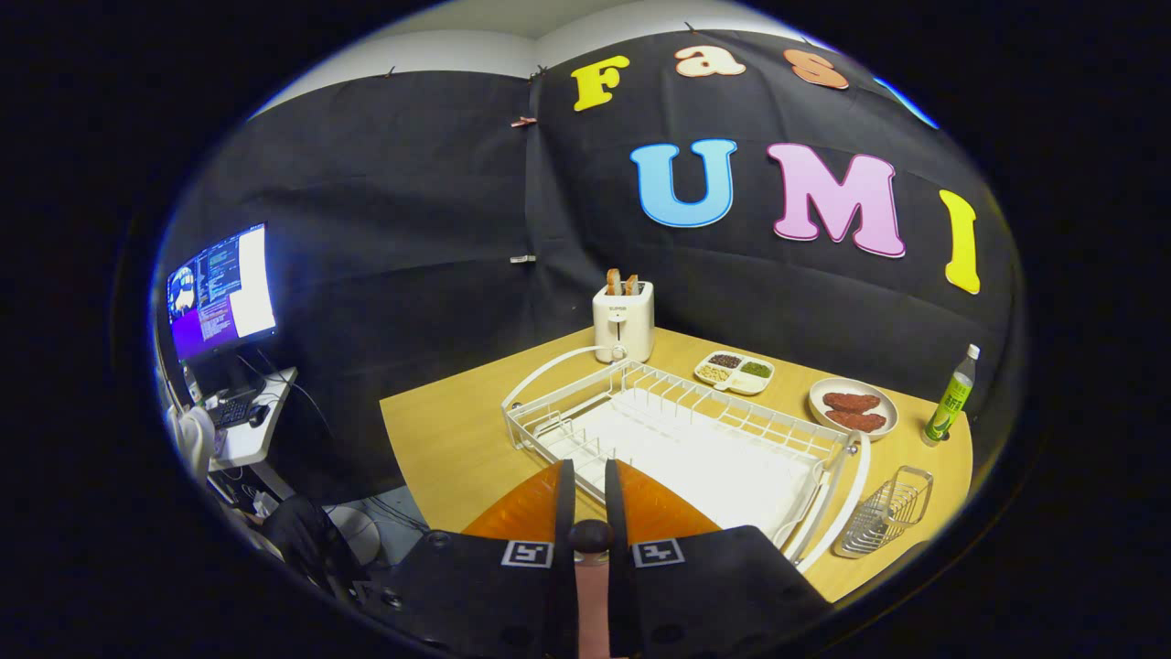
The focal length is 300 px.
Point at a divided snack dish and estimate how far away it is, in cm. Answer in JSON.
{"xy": [735, 372], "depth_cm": 57.1}
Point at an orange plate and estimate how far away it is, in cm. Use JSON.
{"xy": [512, 520], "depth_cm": 8.3}
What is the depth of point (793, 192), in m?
0.50
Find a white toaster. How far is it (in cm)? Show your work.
Pixel: (623, 320)
Opposite edges: (594, 322), (653, 320)
Apparent size = sqrt((653 - 594)**2 + (322 - 320)**2) = 59 px
True size ~ 12.3 cm
Distance from the camera = focal length * true size / apparent size = 300 * 12.3 / 59 = 62.5 cm
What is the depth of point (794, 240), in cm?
55.4
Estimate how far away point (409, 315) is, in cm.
82.0
